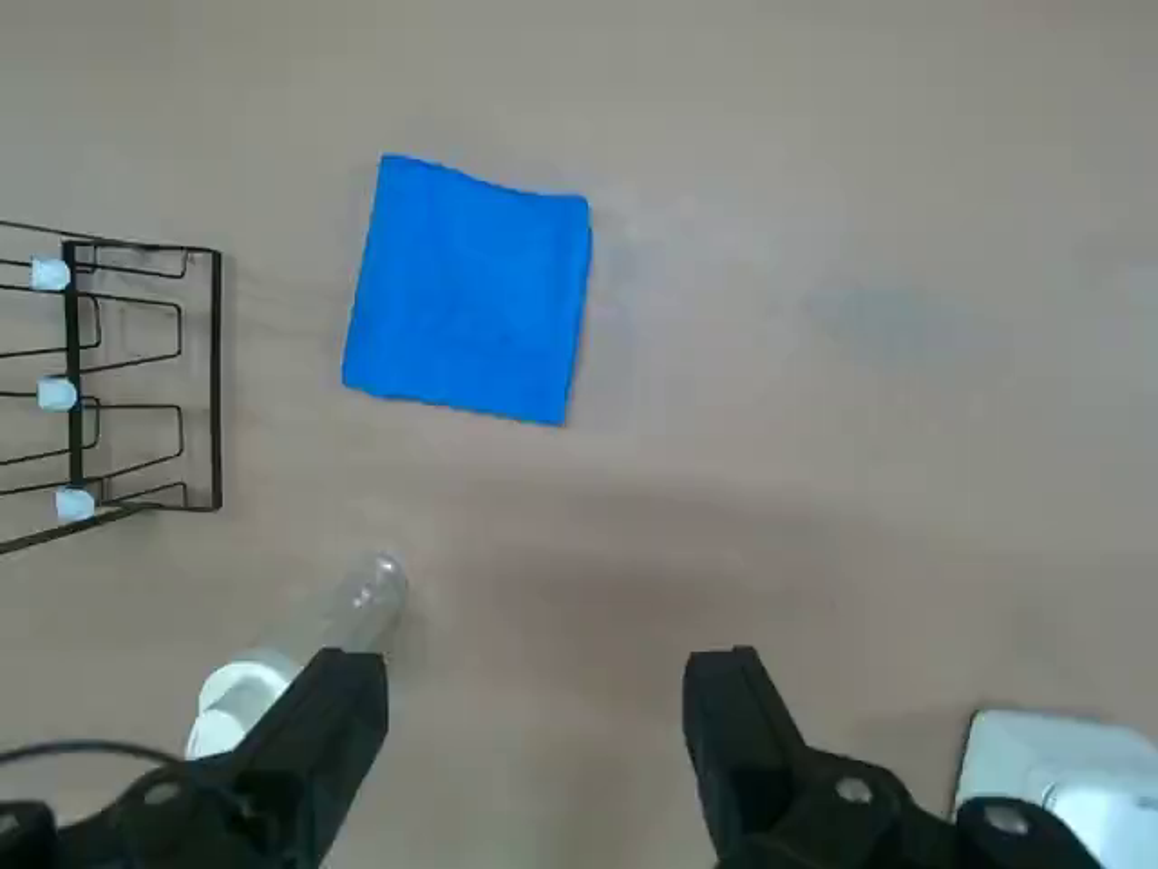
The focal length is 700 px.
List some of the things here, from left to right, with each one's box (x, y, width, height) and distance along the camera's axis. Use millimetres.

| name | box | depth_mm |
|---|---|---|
| black wire rack | [0, 221, 223, 335] | 600 |
| blue cloth | [342, 156, 250, 269] | 561 |
| white plastic container | [955, 710, 203, 159] | 504 |

